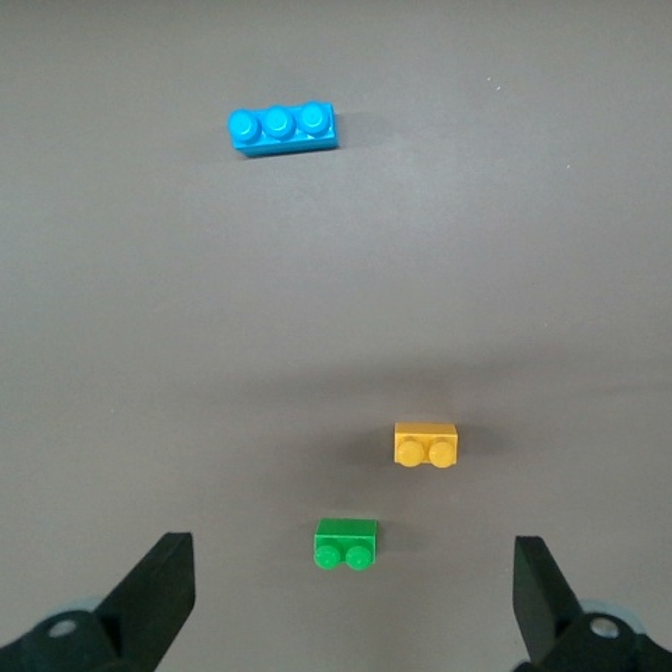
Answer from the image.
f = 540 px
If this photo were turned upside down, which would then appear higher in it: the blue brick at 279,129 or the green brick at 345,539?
The green brick.
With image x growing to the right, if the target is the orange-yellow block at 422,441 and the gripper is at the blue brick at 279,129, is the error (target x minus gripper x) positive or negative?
Positive.
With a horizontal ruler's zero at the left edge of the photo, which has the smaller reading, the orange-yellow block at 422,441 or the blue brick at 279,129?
The blue brick.
